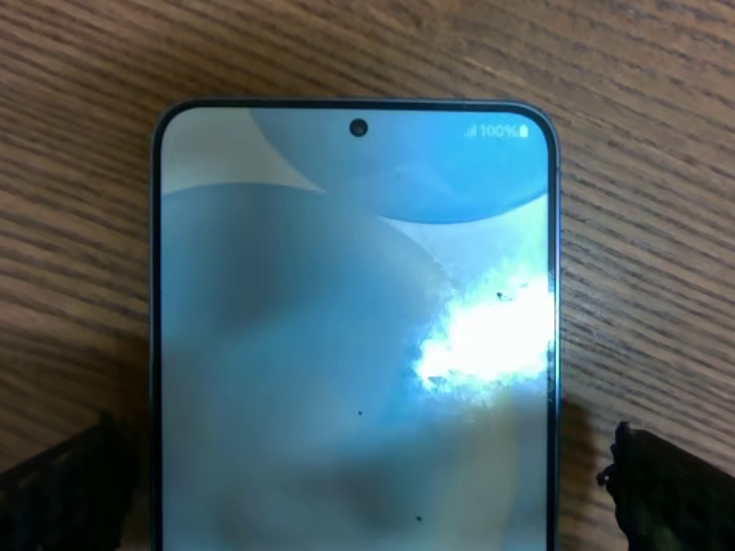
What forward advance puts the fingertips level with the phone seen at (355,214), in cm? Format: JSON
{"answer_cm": 1.3}

